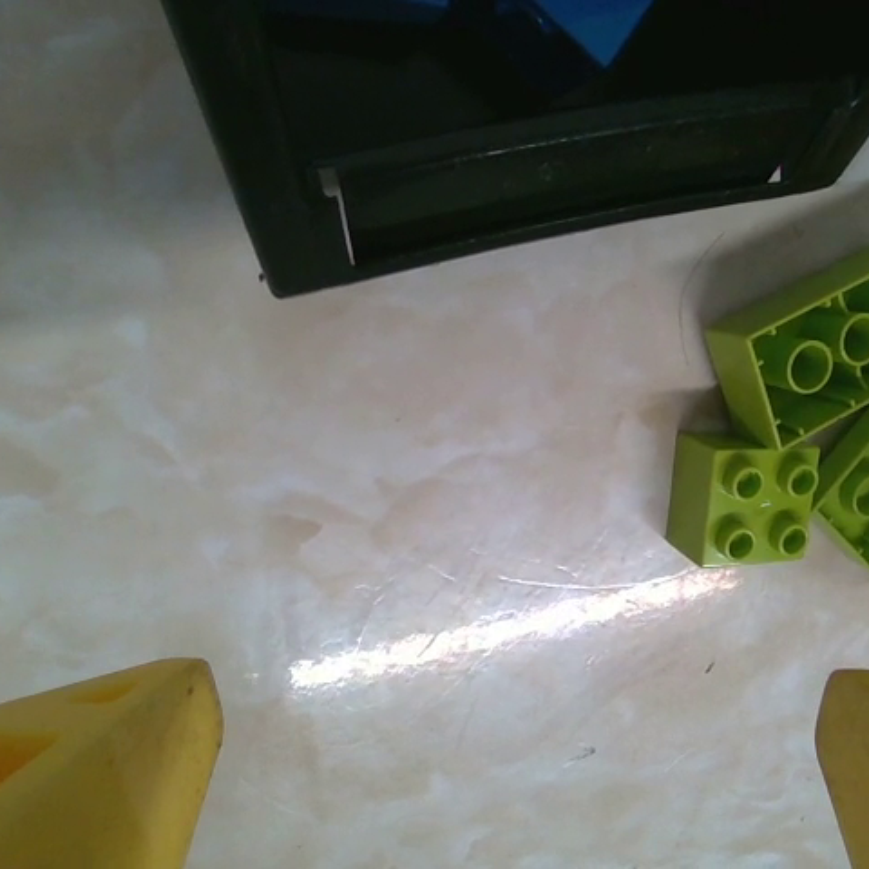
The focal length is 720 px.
Query: how far forward along the approach axis is the long lime-green plastic brick at (866,324) relative to the finger tips
Round it. Say it as you would aloud.
Result: Ten centimetres.
Query: In the robot's wrist image, does the tool tip move up or down to aim at the long lime-green plastic brick at (866,324)?
Result: Up.
Query: What is the lateral distance, with direction, from the gripper tips to the long lime-green plastic brick at (866,324)? Round it. Say it as you would aloud.
Result: Right nine centimetres.
